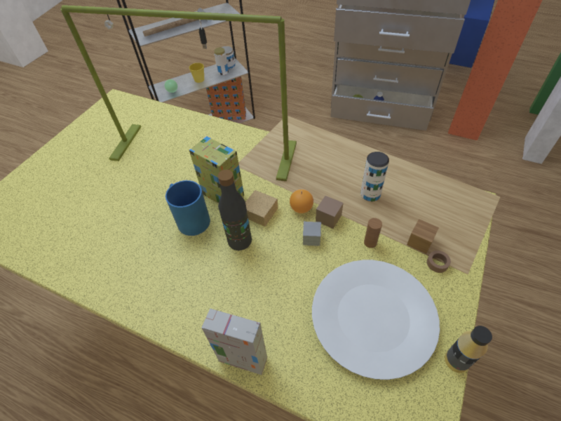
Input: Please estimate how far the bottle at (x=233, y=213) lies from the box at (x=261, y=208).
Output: 14.9 cm.
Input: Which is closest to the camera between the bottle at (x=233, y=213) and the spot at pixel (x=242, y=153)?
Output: The bottle at (x=233, y=213).
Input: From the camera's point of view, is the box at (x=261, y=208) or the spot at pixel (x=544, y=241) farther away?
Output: The spot at pixel (x=544, y=241).
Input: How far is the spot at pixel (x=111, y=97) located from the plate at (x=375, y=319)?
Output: 114.6 cm.
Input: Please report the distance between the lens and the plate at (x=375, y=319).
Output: 80.2 cm.
